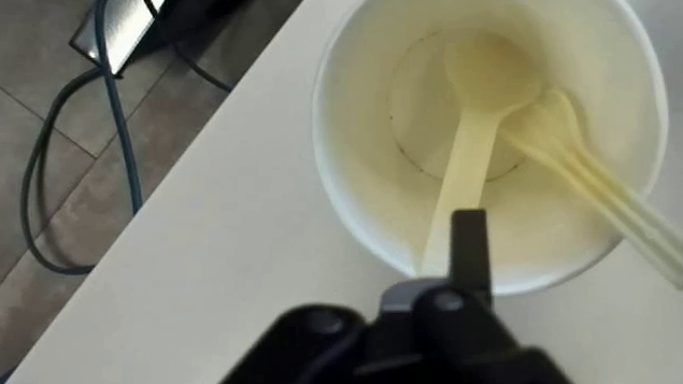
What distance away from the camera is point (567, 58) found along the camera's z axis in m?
0.240

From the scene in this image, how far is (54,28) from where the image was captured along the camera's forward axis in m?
1.151

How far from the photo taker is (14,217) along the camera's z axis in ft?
3.950

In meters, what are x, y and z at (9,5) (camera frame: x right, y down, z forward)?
(-0.444, -0.255, 1.149)

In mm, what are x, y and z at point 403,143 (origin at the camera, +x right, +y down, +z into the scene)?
(24, -18, 299)

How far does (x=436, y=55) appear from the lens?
0.291m

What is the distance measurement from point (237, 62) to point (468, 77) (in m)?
0.898

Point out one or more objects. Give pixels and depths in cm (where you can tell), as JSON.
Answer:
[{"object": "patterned paper cup", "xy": [333, 118], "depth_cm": 20.5}, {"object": "fork-like utensil", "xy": [623, 198], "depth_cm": 19.3}, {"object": "pale cream spoon", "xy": [473, 140]}]

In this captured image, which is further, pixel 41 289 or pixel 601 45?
pixel 41 289

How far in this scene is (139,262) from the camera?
324 millimetres

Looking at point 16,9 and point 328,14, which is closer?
point 328,14

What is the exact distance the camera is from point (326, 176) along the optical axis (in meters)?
0.196

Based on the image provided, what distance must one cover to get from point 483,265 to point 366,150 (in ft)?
0.359

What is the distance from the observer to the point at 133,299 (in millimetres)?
327

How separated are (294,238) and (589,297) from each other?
120mm

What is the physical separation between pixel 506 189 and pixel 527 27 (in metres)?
0.057

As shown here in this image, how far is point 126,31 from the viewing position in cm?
106.0

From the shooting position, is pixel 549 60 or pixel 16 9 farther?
pixel 16 9
